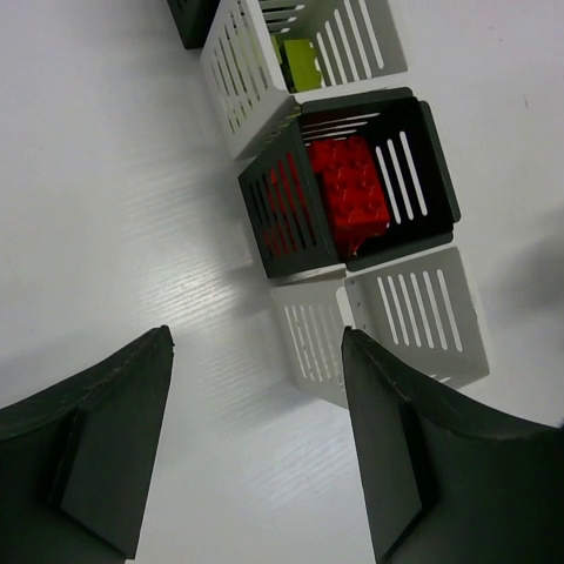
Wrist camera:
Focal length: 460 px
What is the Euclidean distance from the gripper fingertips to the white bin at (354, 35)?
[A] 120 millimetres [B] 66 millimetres [C] 217 millimetres [D] 37 millimetres
C
The black slatted bin at (280, 187): how far in front of the fingers, along the direction the hand points?
[A] 59 millimetres [B] 122 millimetres
B
How far away along the pointing direction is the red lego at (343, 165) from the gripper fingertips?
[A] 151 millimetres [B] 64 millimetres [C] 98 millimetres [D] 231 millimetres
A
